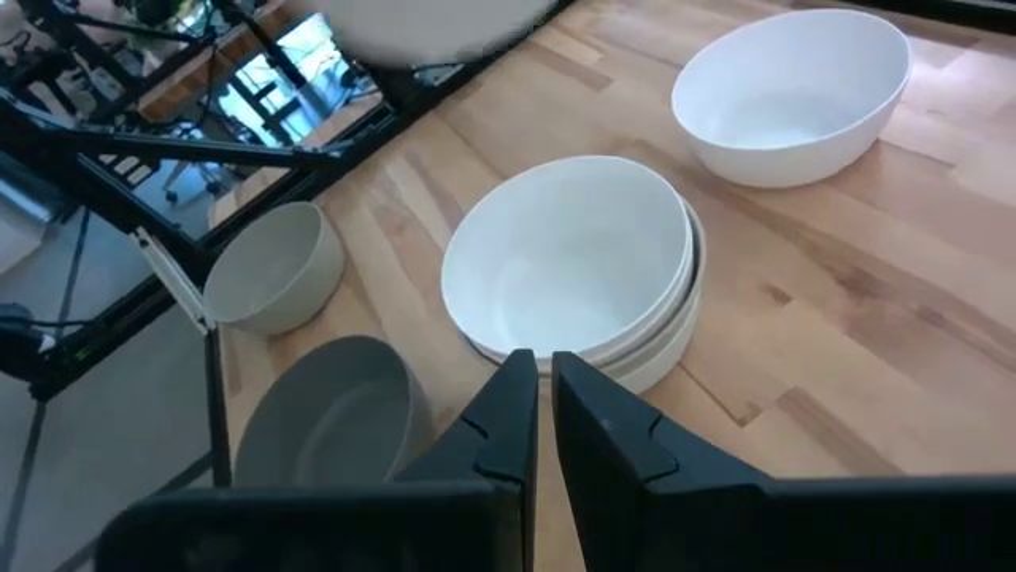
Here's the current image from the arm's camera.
**Question:** How far is the top bowl at (562,264) from me, looking through this camera? No need to be exact.
**Answer:** Estimated at 15 inches.

**Question:** width of the white bowl at (277,270)? No need to be exact.
**Answer:** Just about 6 inches.

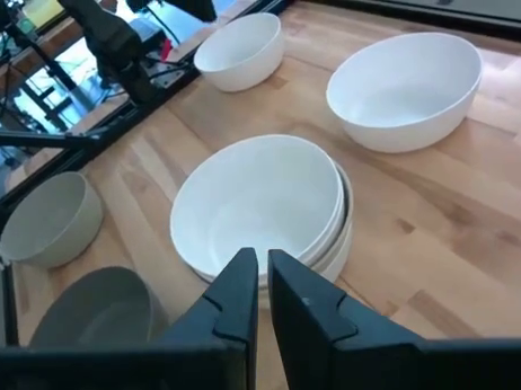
**Question:** How far is the glossy white bowl at (54,220) from me, looking through this camera? No need to be exact.
**Answer:** Estimated at 24 inches.

**Question:** width of the glossy white bowl at (54,220)? No need to be exact.
**Answer:** Just about 6 inches.

